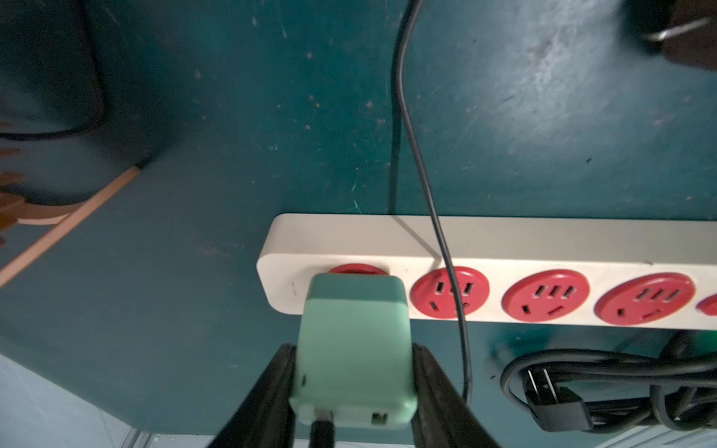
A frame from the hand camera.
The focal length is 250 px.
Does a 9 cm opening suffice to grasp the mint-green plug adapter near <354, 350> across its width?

yes

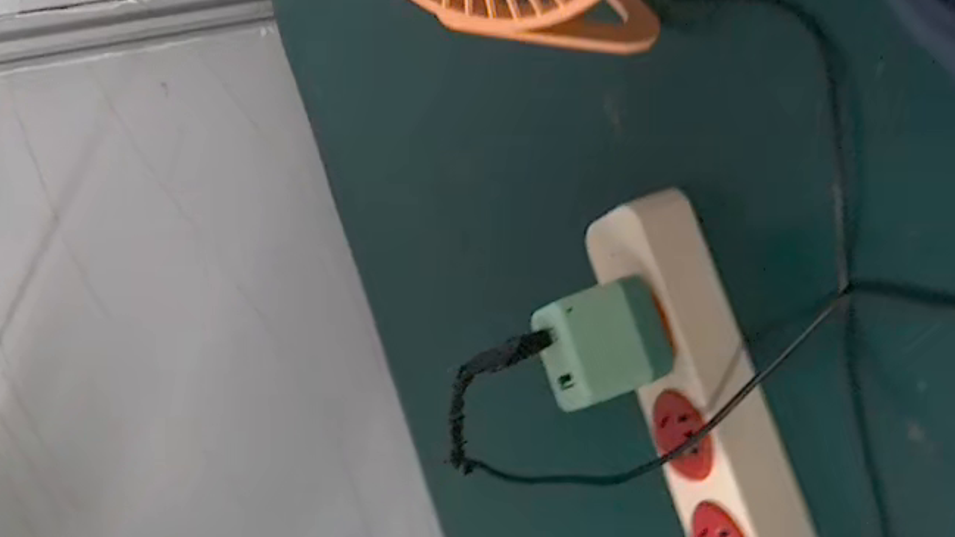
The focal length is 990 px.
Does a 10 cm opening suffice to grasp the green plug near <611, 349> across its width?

yes

